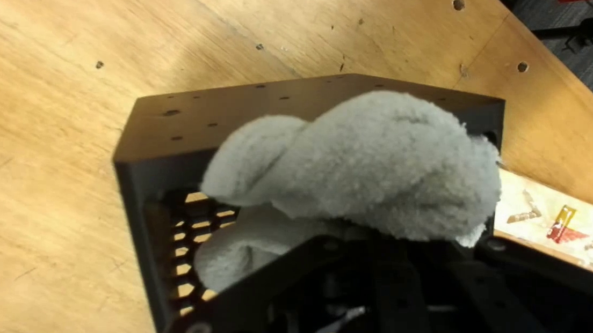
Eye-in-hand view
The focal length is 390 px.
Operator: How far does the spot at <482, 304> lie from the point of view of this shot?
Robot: 3 in.
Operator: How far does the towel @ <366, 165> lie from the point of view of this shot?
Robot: 5 in.
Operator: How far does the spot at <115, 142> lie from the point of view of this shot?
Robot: 12 in.
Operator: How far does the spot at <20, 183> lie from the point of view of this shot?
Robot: 12 in.
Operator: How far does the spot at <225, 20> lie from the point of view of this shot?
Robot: 11 in.
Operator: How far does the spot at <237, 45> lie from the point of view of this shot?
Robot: 12 in.
